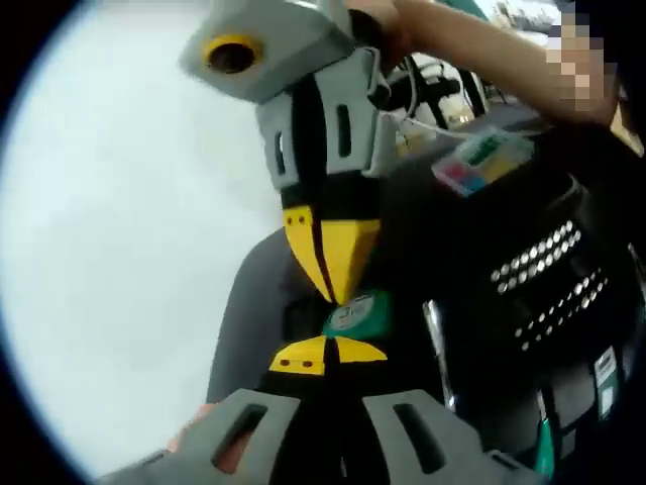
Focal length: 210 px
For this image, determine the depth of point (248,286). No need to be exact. 33cm
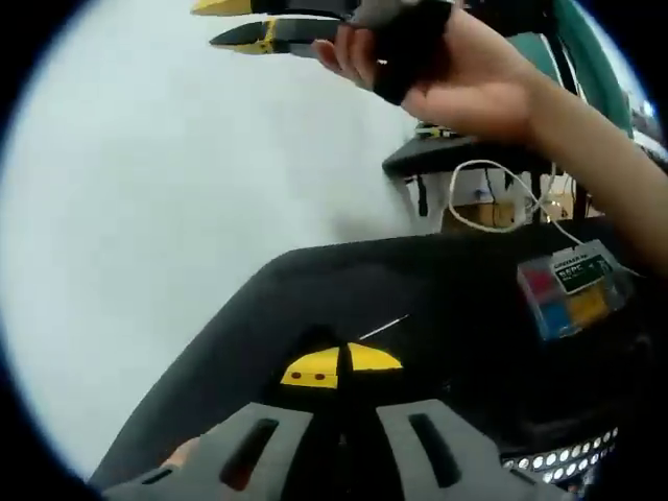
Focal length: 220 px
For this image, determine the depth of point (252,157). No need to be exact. 39cm
